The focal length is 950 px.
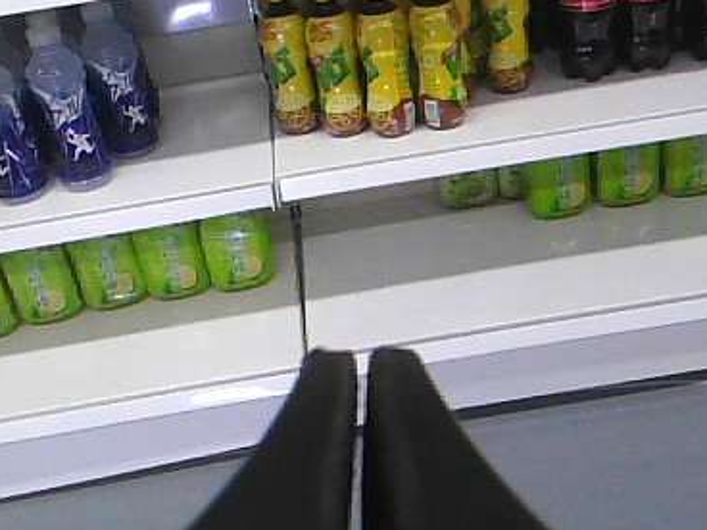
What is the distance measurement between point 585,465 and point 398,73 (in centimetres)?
57.3

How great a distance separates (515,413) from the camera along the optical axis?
4.542 feet

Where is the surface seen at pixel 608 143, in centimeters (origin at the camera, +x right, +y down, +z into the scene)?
(32.4, -15.6, 120.3)

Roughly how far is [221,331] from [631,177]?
659 mm

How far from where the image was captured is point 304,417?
0.099 m

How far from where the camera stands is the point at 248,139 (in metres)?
1.317

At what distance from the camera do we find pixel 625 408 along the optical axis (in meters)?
1.362

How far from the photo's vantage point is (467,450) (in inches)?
3.69

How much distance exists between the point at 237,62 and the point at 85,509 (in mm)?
694

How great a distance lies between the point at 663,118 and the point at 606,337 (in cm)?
31.4

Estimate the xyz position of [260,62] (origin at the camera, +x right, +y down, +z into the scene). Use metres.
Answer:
(-0.149, -0.322, 1.492)

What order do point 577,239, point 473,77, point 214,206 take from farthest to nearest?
point 577,239
point 473,77
point 214,206

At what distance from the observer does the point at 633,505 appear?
48.31 inches

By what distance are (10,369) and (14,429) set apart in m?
0.112

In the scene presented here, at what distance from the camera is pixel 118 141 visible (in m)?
1.301

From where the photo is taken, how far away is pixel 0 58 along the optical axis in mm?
1189

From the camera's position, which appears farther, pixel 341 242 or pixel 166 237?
pixel 341 242

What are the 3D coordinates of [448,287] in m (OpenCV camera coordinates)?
(0.137, 0.032, 1.385)

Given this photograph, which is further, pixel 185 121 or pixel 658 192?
pixel 658 192

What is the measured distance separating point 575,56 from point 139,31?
660 millimetres

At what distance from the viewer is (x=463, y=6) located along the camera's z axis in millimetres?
1205

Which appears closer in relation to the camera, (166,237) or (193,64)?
(166,237)

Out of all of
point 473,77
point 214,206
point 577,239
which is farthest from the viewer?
point 577,239
